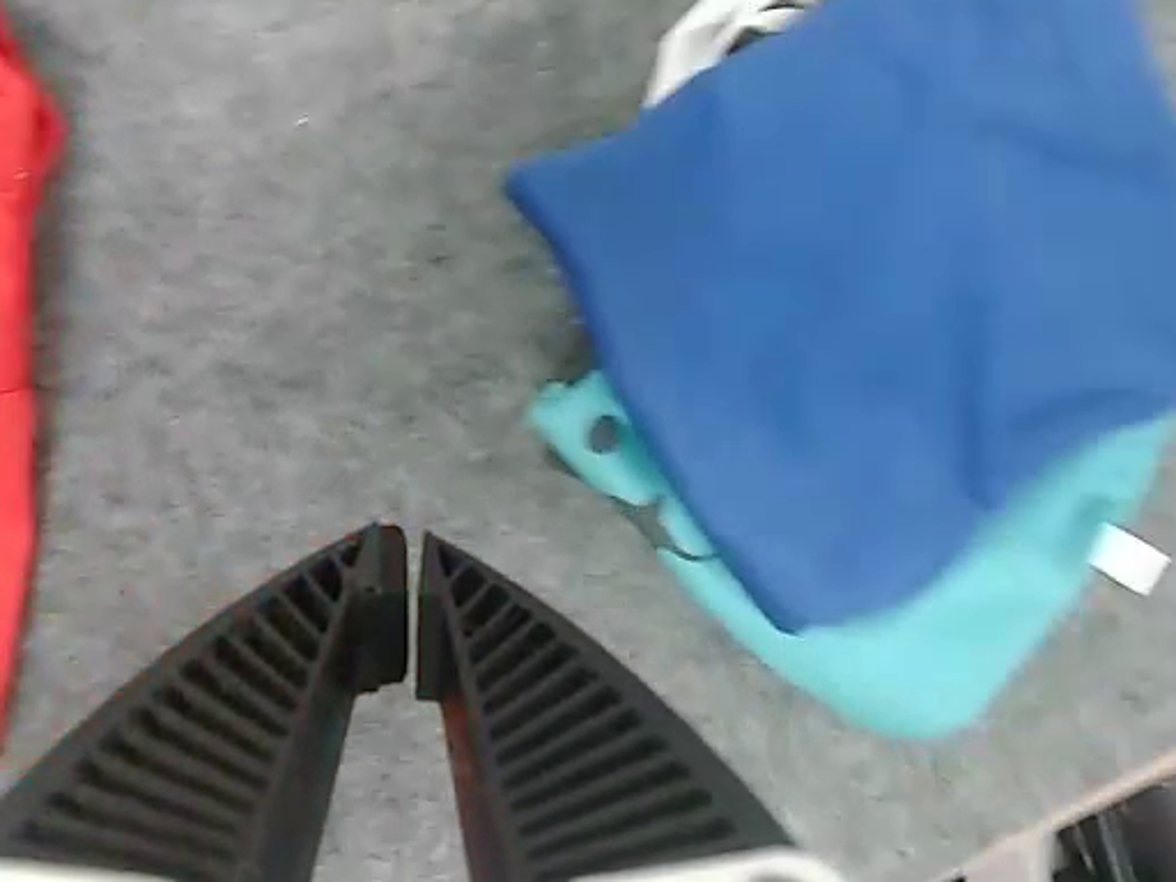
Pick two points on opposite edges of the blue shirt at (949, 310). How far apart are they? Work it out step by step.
Physical span ≈ 12.7 cm
Edge pixels: (792, 27), (1039, 471)
Apparent span = √((1039 - 792)² + (471 - 27)²) = 508 px
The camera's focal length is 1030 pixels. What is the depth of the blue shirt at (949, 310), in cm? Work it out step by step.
Depth = focal length × physical span / apparent span = 1030 × 12.7 / 508 = 25.8 cm
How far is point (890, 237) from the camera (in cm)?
26.5
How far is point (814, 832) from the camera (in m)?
0.318
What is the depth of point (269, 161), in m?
0.290
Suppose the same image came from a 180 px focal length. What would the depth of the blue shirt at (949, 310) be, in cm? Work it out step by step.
Depth = focal length × physical span / apparent span = 180 × 12.7 / 508 = 4.5 cm
